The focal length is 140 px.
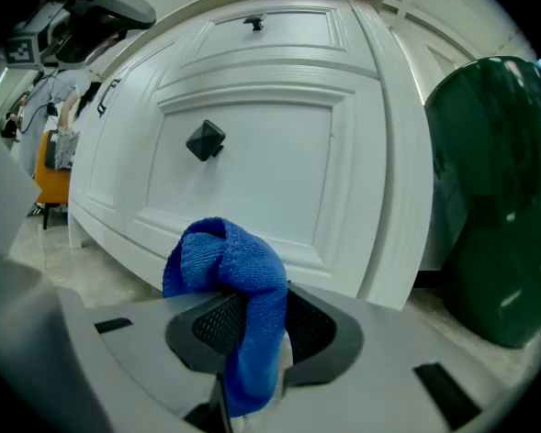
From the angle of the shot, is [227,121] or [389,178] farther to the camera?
[227,121]

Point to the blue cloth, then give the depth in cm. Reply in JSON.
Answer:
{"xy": [234, 283], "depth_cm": 7.3}

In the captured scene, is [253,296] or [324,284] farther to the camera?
[324,284]

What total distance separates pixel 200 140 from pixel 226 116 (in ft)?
0.138

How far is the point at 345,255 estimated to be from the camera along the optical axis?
101mm

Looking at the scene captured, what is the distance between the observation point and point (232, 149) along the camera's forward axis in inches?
4.56

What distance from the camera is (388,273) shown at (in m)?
0.095

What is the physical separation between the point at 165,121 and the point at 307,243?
0.214 m

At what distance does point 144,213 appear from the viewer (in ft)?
0.437

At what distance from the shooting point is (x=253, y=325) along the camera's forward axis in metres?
0.081

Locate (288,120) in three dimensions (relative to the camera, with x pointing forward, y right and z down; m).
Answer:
(0.106, 0.016, -0.084)

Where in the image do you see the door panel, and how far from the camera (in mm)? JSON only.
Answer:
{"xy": [248, 149], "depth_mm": 113}

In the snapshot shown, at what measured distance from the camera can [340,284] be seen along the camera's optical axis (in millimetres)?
102

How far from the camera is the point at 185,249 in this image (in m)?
0.076

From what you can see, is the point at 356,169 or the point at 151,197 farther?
the point at 151,197

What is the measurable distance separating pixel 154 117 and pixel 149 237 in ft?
0.511

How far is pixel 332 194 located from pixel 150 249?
200mm

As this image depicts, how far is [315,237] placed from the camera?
0.348 ft

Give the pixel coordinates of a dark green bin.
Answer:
[497, 194]

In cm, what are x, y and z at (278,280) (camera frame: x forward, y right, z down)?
(8.4, 0.5, 4.1)
